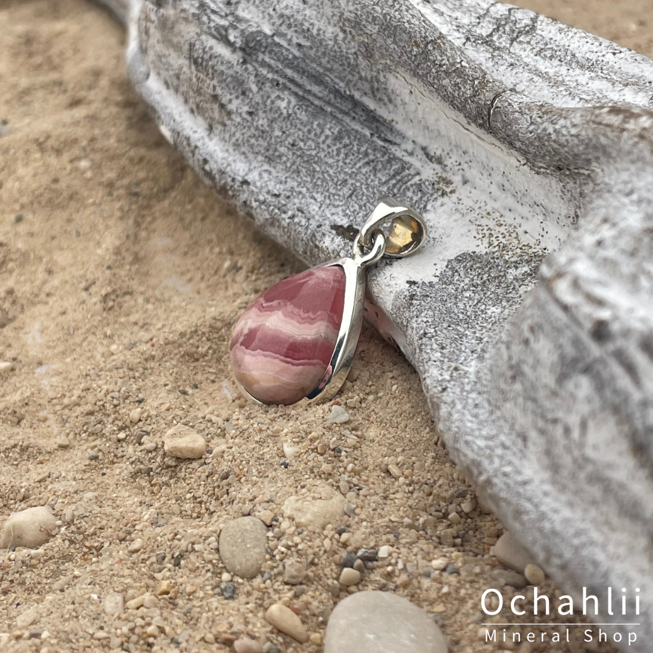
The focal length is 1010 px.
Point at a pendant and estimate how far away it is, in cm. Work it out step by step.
Pixel: (317, 317)
Edges: (246, 396), (411, 210)
Size in the image = √((411 − 246)² + (396 − 210)²) = 249 px
True size ≈ 3.2 cm
Distance from the camera = focal length × true size / size in the image = 1010 × 3.2 / 249 = 13.0 cm
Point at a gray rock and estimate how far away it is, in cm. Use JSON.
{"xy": [243, 546], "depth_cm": 11.2}
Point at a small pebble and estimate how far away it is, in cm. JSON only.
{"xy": [315, 510], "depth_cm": 11.4}
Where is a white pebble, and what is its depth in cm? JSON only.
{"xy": [184, 442], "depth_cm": 12.5}
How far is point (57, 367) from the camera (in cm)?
14.0
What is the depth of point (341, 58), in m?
0.135
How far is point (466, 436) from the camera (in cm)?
10.9
